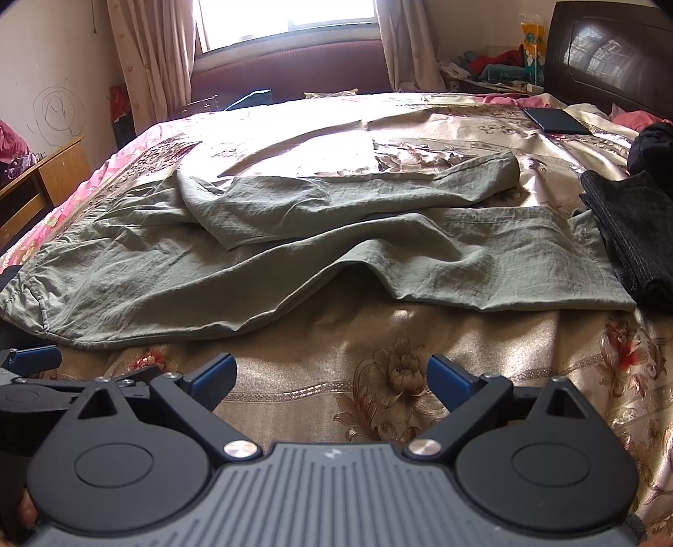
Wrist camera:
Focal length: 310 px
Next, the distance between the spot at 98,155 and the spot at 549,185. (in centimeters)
264.4 cm
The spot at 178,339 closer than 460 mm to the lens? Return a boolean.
true
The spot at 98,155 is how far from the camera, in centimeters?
Around 173.8 cm.
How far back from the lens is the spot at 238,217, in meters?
Roughly 0.329 m.
